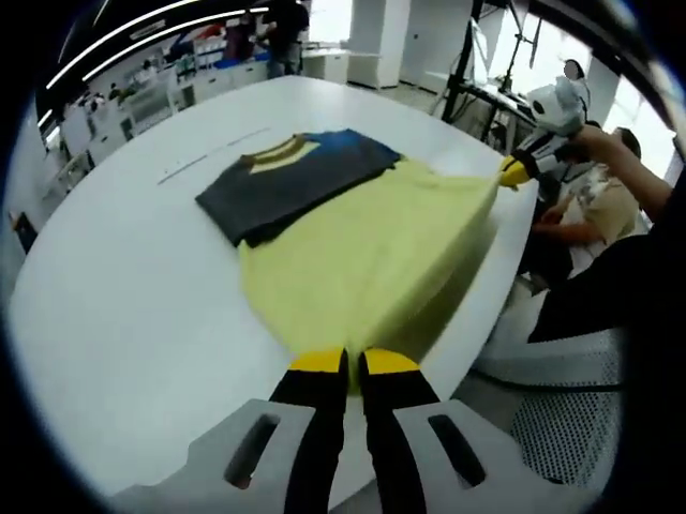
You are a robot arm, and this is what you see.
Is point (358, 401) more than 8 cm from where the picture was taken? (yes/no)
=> Yes
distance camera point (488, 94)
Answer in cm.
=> 48.8 cm
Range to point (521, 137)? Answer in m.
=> 1.286 m
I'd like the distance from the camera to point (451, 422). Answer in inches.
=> 1.9 in
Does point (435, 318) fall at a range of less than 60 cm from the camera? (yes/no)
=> Yes
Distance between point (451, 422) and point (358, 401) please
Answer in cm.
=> 14.6 cm
